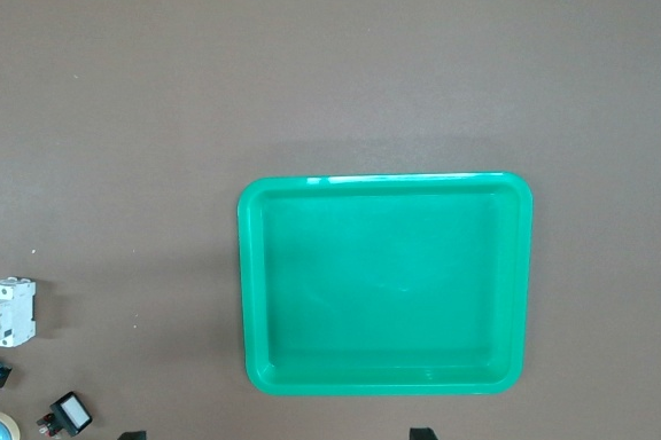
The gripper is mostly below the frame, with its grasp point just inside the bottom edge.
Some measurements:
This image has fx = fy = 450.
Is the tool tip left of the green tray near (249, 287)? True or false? false
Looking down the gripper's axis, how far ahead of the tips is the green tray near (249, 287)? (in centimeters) Roughly 36.7cm.
